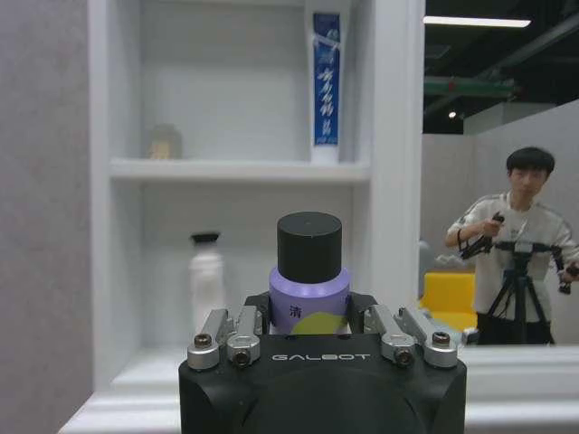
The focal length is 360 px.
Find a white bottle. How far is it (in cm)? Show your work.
Pixel: (205, 267)
Edges: (190, 284), (223, 282)
Apparent size = sqrt((223 - 190)^2 + (284 - 282)^2) = 33 px
Actual size ≈ 3.4 cm
Depth = focal length * actual size / apparent size = 360 * 3.4 / 33 = 37.1 cm
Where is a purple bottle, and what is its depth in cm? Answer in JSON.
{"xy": [308, 280], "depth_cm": 18.9}
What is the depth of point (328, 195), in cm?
44.4
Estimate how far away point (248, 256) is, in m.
0.44
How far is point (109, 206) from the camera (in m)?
0.35
